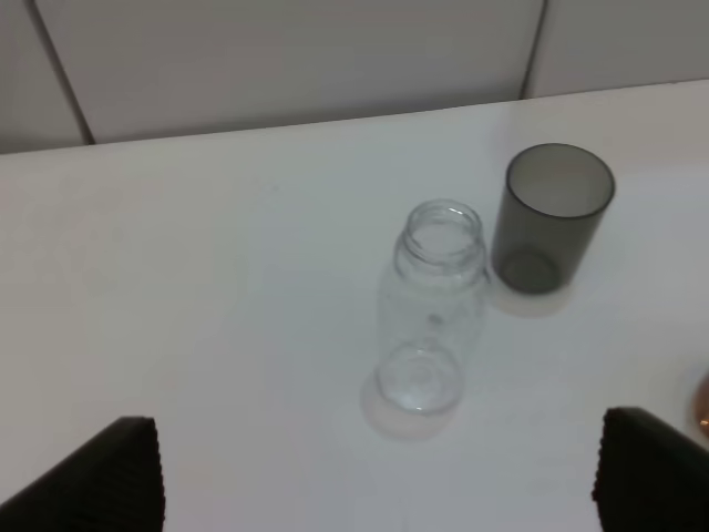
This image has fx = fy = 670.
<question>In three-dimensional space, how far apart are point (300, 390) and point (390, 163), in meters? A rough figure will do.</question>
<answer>0.22 meters.</answer>
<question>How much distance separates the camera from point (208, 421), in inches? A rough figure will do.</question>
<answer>16 inches.</answer>
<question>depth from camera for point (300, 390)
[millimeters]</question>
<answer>428 millimeters.</answer>
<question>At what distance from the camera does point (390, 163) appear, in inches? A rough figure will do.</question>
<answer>22 inches.</answer>
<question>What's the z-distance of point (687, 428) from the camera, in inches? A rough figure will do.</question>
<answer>16 inches.</answer>
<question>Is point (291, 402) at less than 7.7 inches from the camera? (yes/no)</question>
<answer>No.</answer>
